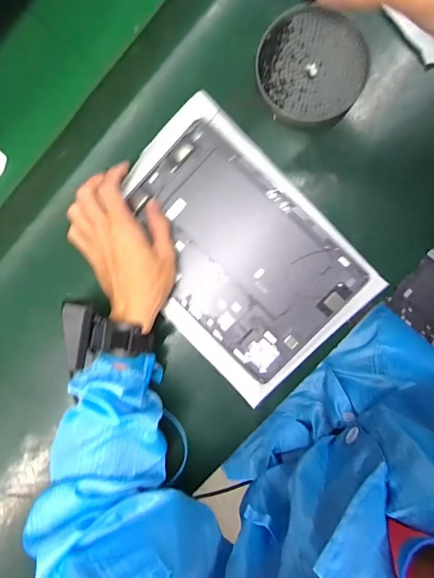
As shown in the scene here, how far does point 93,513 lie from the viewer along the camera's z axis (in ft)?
1.098

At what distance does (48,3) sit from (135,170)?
217 millimetres

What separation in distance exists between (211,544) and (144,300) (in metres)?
0.231

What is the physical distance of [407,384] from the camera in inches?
18.51

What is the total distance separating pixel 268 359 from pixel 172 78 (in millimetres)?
325

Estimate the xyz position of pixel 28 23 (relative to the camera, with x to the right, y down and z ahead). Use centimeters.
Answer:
(-21.4, -30.2, 42.3)

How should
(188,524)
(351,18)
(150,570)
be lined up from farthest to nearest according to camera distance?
(351,18), (188,524), (150,570)

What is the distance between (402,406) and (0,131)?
55.4 cm

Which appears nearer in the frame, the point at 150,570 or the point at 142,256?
the point at 150,570

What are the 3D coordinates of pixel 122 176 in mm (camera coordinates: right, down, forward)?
(-97, -116, 382)

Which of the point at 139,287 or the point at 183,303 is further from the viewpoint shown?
the point at 183,303

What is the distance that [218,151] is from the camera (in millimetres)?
403

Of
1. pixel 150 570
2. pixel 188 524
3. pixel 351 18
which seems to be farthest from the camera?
pixel 351 18

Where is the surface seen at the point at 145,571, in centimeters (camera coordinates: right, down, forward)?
(-5.4, 21.1, 27.8)

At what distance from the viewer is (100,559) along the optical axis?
0.305 meters

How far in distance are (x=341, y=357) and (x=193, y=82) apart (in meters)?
0.416

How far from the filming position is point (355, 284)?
1.313ft

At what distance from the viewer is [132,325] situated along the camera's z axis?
373mm

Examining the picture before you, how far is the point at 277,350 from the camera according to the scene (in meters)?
0.416

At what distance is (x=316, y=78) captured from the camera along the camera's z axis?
392mm

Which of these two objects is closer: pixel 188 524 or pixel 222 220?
pixel 188 524

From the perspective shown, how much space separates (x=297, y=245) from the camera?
1.338ft

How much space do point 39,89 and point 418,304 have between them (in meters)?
0.867
